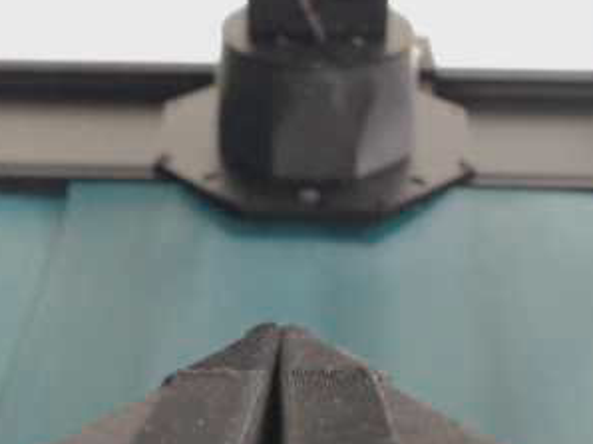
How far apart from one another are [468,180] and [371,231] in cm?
9.2

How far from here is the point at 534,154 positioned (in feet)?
2.894

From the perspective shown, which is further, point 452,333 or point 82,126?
point 82,126

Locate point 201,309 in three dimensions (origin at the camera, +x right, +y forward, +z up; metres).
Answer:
(-0.051, 0.686, -0.047)

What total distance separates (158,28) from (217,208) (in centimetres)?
42.4

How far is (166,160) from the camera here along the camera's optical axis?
832 millimetres

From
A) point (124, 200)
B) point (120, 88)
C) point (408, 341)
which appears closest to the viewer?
point (408, 341)

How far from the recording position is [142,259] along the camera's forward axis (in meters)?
0.735

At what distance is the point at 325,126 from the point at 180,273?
135 mm

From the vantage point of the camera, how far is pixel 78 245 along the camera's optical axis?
2.457 feet

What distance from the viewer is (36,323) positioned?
2.208 feet

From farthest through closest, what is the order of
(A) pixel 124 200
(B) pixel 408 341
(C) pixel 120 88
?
(C) pixel 120 88 > (A) pixel 124 200 > (B) pixel 408 341

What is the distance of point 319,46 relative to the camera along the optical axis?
76.9 centimetres

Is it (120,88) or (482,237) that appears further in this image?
(120,88)

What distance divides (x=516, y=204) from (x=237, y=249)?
0.608 feet

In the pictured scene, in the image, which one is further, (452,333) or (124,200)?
(124,200)

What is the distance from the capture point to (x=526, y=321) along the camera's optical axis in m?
0.680

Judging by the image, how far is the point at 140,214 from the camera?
785 mm

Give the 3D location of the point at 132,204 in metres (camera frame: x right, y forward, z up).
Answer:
(-0.103, 0.797, 0.011)

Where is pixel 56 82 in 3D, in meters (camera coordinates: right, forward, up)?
(-0.182, 0.972, 0.106)

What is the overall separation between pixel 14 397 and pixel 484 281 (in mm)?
271

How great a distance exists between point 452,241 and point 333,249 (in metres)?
0.073

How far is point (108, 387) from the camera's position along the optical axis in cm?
61.8
